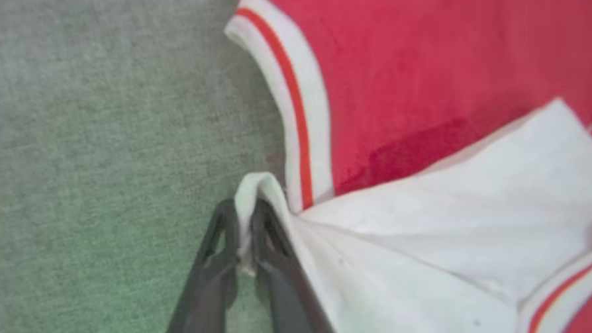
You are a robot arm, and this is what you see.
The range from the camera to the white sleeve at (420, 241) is 4.2 inches.
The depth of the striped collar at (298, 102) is 3.6 inches.
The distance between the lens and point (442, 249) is 4.3 inches.
